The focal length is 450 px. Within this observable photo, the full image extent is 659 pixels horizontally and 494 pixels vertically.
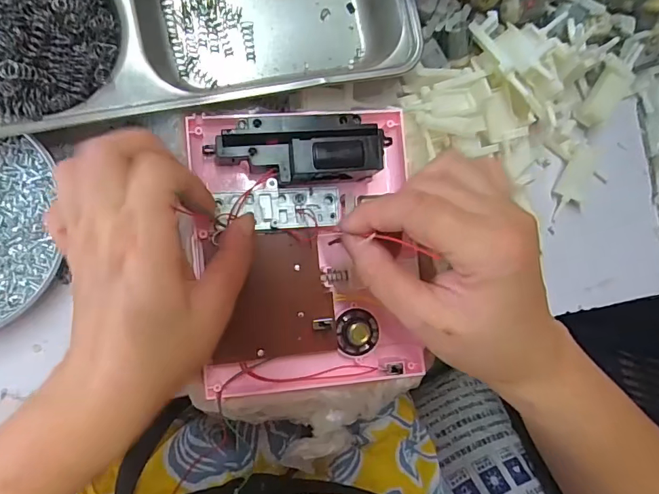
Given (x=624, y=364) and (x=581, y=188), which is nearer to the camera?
(x=581, y=188)

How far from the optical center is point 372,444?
367 mm

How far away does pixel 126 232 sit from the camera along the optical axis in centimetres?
19.5

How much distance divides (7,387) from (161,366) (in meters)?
0.138

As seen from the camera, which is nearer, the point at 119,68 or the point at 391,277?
the point at 391,277

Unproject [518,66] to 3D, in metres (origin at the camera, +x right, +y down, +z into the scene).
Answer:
(0.120, -0.116, 0.297)

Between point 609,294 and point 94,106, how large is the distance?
376 mm

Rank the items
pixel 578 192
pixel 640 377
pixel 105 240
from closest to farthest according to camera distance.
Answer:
pixel 105 240 < pixel 578 192 < pixel 640 377

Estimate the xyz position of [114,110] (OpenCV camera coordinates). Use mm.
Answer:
(-120, -76, 241)

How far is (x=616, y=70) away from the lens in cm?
33.2

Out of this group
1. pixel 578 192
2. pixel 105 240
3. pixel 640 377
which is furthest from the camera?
pixel 640 377

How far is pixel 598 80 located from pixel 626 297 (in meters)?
0.163

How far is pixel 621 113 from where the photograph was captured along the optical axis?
36.4cm

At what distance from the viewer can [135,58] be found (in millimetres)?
246

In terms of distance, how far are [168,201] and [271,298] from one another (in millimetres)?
90

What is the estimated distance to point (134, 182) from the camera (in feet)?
0.663

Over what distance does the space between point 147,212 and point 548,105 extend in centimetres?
27.1

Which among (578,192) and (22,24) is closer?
(22,24)

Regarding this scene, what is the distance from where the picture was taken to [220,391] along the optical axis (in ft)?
0.830

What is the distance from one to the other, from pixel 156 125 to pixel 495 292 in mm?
200

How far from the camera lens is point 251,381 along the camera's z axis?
0.868 feet

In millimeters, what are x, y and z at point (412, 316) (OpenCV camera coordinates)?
(39, 33, 218)

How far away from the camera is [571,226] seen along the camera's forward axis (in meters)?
0.352
